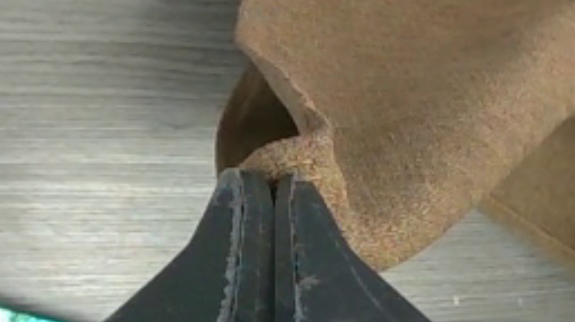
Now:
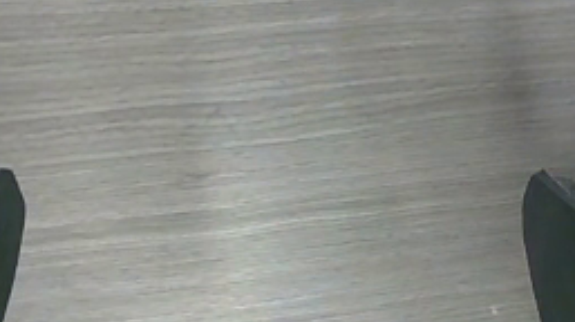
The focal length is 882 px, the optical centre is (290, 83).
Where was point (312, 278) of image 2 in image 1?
hidden
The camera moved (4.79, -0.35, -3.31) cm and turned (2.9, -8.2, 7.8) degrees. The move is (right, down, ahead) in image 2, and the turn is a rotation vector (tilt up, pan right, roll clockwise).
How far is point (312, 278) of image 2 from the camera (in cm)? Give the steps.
Match in image 1: hidden, so can't triangulate
Depth ≈ 38.1 cm
